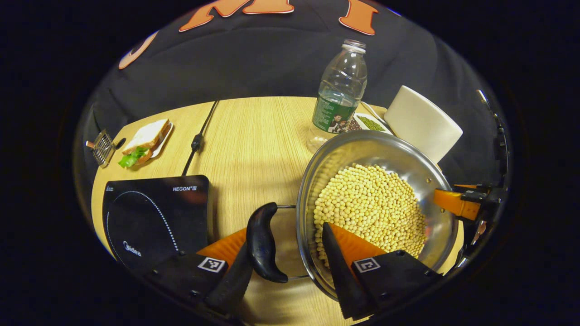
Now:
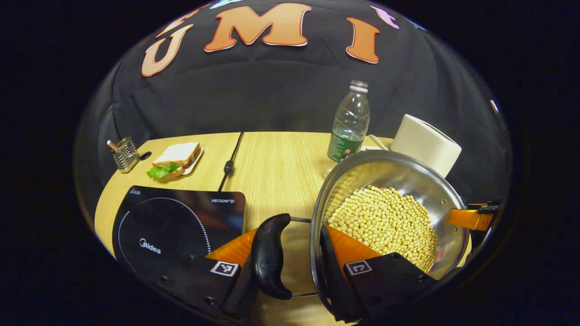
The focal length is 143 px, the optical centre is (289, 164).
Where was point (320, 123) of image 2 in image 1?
[304, 89]
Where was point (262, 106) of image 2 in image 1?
[239, 71]
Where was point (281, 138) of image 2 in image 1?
[260, 104]
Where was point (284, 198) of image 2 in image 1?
[261, 175]
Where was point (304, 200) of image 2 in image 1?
[284, 176]
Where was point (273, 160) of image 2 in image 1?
[248, 129]
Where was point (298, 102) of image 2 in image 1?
[280, 66]
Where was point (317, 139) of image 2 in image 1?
[302, 103]
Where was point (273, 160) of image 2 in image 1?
[249, 129]
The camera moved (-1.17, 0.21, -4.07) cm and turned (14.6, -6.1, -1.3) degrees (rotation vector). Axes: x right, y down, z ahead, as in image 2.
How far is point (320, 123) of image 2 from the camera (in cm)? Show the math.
In image 1: (304, 89)
Lens distortion: too large to triangulate
Estimated depth ≈ 48.9 cm
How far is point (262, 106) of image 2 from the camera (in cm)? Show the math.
In image 1: (239, 71)
Lens distortion: too large to triangulate
Estimated depth ≈ 43.6 cm
